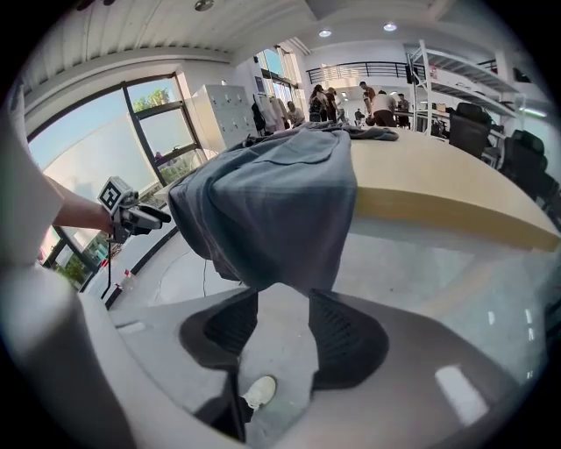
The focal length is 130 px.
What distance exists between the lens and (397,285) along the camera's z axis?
0.57 meters

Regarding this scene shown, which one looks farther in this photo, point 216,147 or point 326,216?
point 216,147

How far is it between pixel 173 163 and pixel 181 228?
7.919 feet

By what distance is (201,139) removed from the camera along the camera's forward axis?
1938 mm

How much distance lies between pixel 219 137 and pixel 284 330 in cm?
247.1

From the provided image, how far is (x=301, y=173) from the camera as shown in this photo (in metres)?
0.12

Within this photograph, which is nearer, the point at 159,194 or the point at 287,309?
the point at 159,194

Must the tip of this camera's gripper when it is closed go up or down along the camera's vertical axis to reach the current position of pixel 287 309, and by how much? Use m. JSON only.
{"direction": "down", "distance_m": 0.429}

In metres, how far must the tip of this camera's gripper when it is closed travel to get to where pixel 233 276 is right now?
0.19

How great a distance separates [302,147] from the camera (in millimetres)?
174

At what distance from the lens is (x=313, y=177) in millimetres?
105

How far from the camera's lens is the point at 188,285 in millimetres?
979

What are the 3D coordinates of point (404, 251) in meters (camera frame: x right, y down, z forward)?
(0.849, 0.180, 0.713)

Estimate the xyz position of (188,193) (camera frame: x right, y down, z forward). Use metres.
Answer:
(-0.158, -0.054, 0.192)

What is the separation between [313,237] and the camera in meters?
0.12

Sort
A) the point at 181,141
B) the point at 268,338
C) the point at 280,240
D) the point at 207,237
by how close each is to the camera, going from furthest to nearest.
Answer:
the point at 181,141, the point at 268,338, the point at 207,237, the point at 280,240

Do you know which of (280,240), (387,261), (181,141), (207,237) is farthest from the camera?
(181,141)

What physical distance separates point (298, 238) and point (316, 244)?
0.74 inches

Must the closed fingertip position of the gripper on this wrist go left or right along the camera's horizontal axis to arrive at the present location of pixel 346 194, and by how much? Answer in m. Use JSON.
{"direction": "right", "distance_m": 0.054}

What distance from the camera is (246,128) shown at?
2.07 metres

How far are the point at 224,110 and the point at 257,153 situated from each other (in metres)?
2.35

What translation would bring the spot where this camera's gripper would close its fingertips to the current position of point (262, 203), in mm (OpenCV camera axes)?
(-12, -74, 18)

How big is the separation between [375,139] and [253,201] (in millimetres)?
285

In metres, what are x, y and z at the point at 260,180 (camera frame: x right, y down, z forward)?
(-0.022, -0.046, 0.129)

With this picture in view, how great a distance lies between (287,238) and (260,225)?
0.105 feet

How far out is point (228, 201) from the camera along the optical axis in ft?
0.50

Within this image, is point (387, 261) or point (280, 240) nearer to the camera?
point (280, 240)
